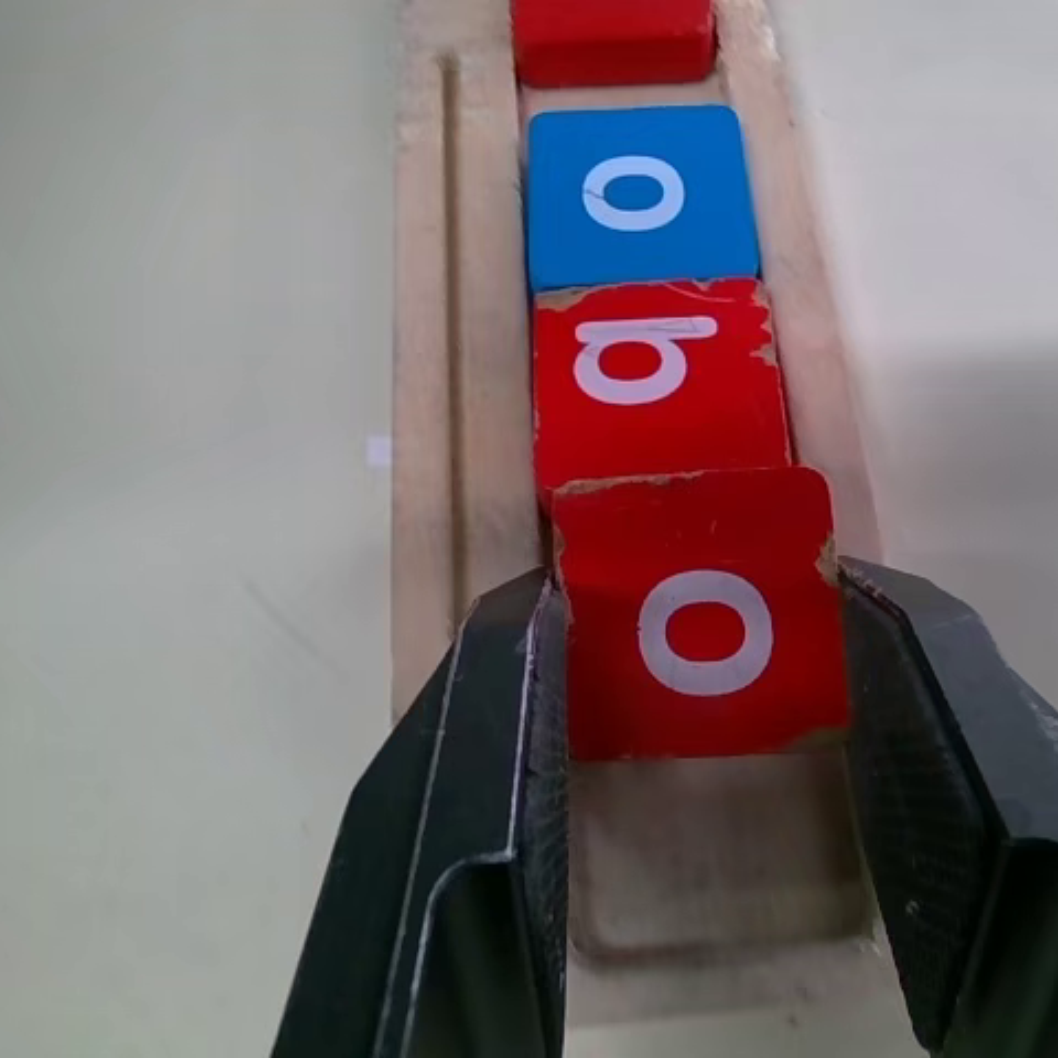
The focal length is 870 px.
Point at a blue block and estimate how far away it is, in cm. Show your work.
Pixel: (618, 166)
Edge pixels: (527, 202), (749, 188)
Apparent size = sqrt((749 - 527)**2 + (202 - 188)**2) = 222 px
True size ~ 3.1 cm
Depth = focal length * true size / apparent size = 870 * 3.1 / 222 = 12.1 cm
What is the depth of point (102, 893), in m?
0.103
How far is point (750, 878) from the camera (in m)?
0.096
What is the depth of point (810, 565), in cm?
9.4
